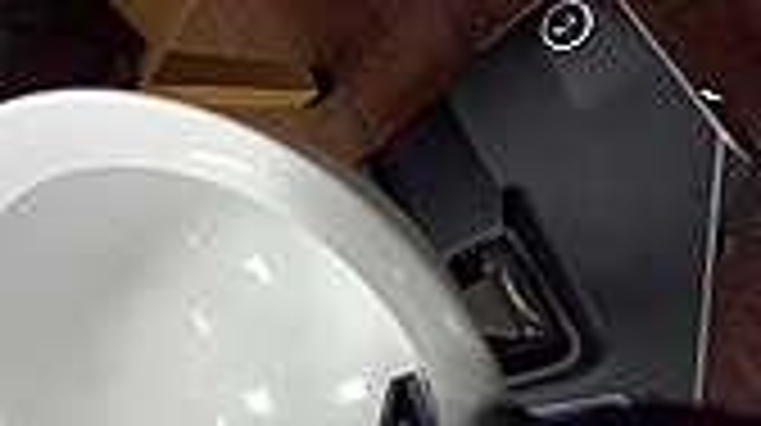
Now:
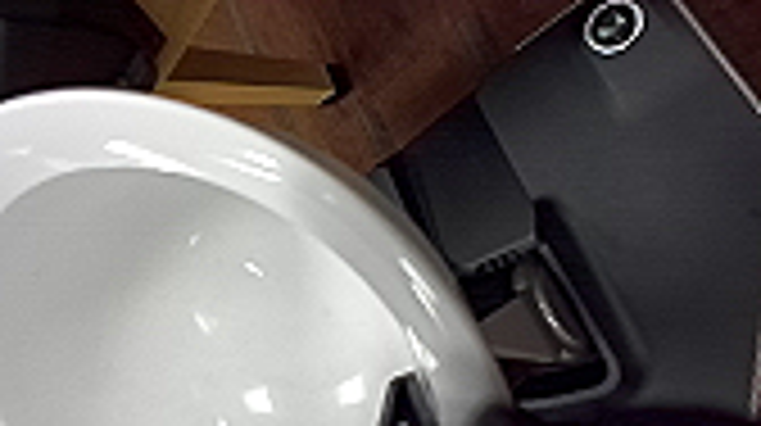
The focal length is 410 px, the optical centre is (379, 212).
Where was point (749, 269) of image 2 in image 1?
[693, 246]
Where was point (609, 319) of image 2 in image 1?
[571, 298]
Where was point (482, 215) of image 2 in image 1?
[456, 206]
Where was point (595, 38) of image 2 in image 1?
[551, 37]
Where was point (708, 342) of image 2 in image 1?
[660, 315]
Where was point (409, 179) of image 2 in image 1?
[388, 174]
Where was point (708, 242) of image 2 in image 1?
[657, 222]
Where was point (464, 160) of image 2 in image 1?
[438, 155]
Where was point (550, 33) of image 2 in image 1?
[511, 33]
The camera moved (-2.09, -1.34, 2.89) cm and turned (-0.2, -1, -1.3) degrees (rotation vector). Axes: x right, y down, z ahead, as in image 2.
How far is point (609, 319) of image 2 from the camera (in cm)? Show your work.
Same point in image 1: (571, 298)
Lens distortion: small
With the camera's turn undone = (571, 298) rotated by (0.2, 1, 1.3) degrees = (578, 302)
Shift in x = 578 − 609 = -31 px
Pixels from centre = 578 − 379 = 199 px
Depth = (focal length × move right − pixels from centre × move ahead) ÷ shift = (410 × (-2.09) − 199 × 2.89) ÷ (-31) = (-856.9 − 575.11) ÷ (-31) = -1432.01 ÷ (-31) = 46.2 cm
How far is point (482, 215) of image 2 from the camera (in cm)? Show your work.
Same point in image 1: (456, 206)
Lens distortion: small
With the camera's turn undone = (456, 206) rotated by (0.2, 1, 1.3) degrees = (464, 206)
Shift in x = 464 − 482 = -18 px
Pixels from centre = 464 − 379 = 85 px
Depth = (focal length × move right − pixels from centre × move ahead) ÷ shift = (410 × (-2.09) − 85 × 2.89) ÷ (-18) = (-856.9 − 245.65) ÷ (-18) = -1102.55 ÷ (-18) = 61.3 cm
